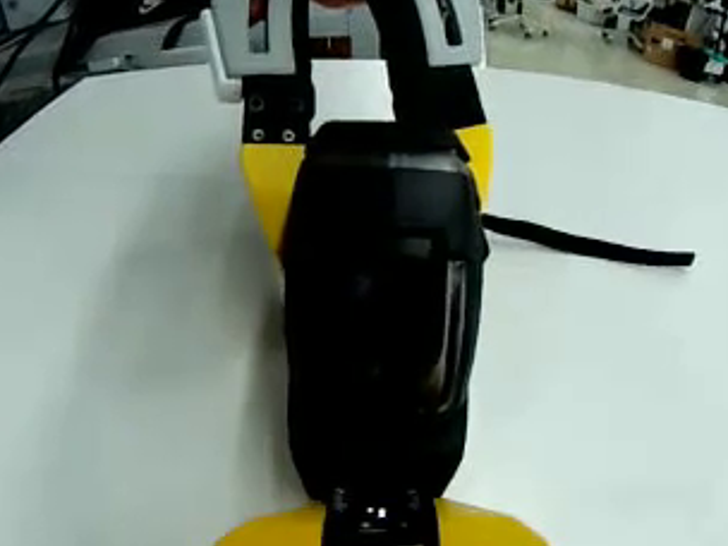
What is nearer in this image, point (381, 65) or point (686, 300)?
point (686, 300)

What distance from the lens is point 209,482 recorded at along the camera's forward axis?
13.7cm

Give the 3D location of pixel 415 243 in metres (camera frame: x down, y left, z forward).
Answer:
(-0.006, -0.010, 0.101)

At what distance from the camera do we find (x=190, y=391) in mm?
163

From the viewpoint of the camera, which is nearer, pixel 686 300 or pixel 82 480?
pixel 82 480

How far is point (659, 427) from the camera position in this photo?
0.494 feet

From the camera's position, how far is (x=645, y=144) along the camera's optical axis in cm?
34.3

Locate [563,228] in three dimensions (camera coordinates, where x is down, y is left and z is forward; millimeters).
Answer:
(-23, -102, 245)

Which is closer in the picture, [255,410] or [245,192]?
[255,410]

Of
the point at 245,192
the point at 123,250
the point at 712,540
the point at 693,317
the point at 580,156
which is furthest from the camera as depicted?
the point at 580,156

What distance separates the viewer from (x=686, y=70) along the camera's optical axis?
3468 mm

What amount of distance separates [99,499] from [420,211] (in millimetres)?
125

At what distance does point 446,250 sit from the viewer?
0.101 meters

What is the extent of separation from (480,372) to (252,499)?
0.088 meters

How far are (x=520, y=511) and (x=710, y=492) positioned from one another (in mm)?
69

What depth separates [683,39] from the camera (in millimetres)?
3440

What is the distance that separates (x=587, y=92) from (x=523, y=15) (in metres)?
4.332

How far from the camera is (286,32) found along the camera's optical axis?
14.4 centimetres

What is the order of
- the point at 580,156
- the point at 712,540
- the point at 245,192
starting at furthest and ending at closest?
the point at 580,156 → the point at 245,192 → the point at 712,540

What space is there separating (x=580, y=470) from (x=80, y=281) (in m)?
0.214

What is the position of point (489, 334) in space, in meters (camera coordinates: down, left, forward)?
(0.023, -0.048, 0.188)

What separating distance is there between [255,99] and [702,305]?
21.2cm

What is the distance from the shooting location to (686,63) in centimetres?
344.3
